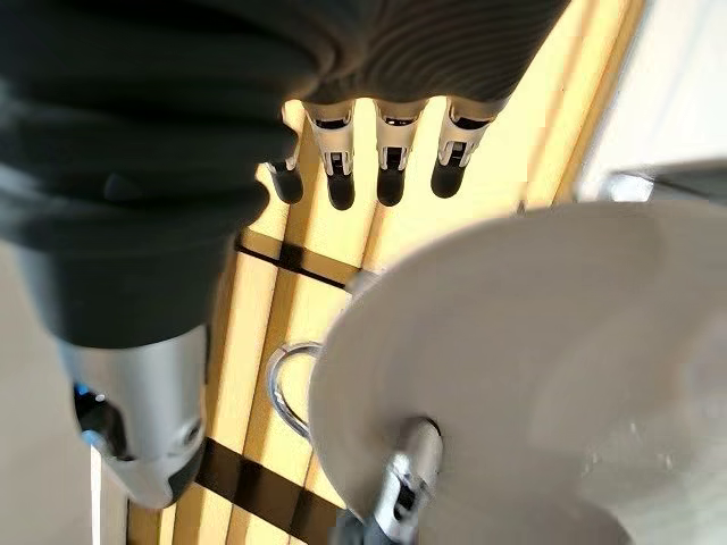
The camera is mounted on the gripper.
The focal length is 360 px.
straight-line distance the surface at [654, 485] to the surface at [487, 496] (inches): 3.2
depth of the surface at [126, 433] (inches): 2.9
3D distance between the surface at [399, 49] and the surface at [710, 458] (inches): 8.9
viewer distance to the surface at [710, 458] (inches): 6.5
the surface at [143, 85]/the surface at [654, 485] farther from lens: surface at [654, 485]
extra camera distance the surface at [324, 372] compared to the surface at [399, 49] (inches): 2.9
